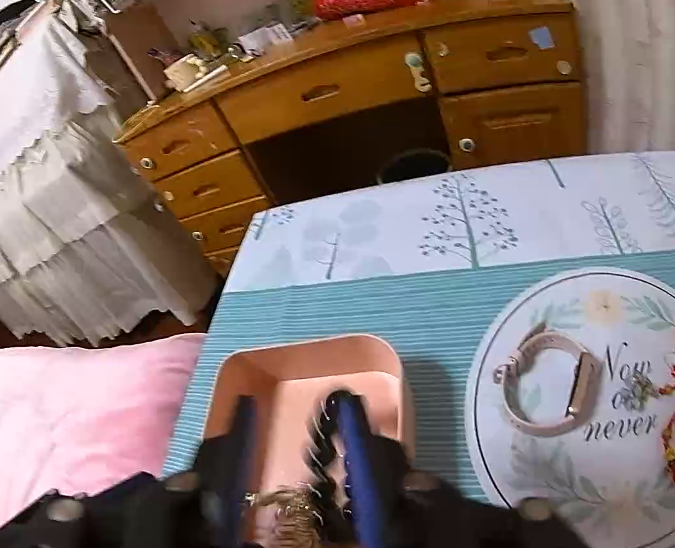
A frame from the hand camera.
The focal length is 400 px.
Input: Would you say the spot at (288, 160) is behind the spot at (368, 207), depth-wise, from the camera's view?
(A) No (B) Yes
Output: B
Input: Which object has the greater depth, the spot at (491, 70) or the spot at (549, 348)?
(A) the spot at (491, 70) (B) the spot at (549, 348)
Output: A
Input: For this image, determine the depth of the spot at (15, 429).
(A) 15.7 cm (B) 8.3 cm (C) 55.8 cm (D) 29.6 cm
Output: C
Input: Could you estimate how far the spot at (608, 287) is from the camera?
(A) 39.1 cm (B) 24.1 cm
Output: B
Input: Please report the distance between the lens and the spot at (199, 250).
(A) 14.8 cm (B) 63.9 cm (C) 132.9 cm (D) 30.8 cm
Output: C
